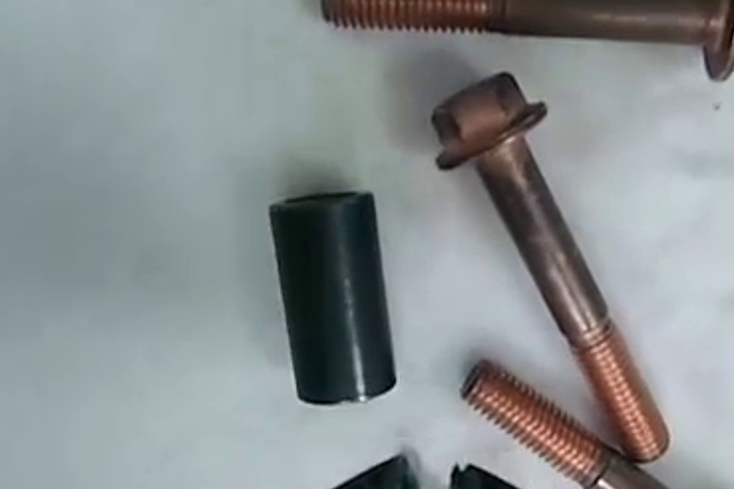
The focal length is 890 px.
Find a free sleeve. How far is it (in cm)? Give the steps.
Pixel: (331, 295)
Edge pixels: (320, 193), (346, 402)
Span in the image = sqrt((346 - 320)^2 + (402 - 193)^2) = 211 px
Actual span ≈ 3.5 cm
Depth = focal length * actual span / span in the image = 890 * 3.5 / 211 = 14.8 cm
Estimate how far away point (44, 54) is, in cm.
15.1
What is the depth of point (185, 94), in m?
0.155
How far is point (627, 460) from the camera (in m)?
0.167
